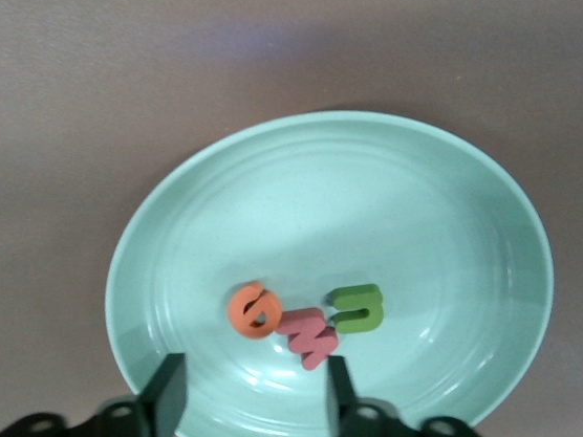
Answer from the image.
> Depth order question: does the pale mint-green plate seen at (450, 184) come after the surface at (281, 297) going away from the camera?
no
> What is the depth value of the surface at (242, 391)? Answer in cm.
around 21.8 centimeters
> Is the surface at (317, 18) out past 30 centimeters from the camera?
no
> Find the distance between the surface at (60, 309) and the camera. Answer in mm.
around 203 millimeters
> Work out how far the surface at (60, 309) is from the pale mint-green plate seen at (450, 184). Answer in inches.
around 7.8 inches
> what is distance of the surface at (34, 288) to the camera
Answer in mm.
around 198 millimeters
